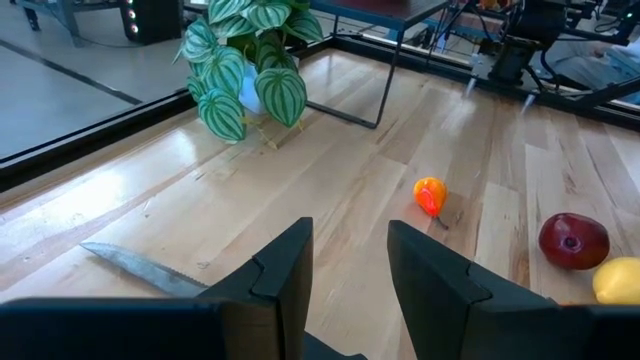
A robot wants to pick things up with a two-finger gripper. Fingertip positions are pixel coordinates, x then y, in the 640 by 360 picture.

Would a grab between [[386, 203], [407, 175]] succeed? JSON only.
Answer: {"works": false, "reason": "misses"}

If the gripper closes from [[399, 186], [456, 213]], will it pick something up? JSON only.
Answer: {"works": true}

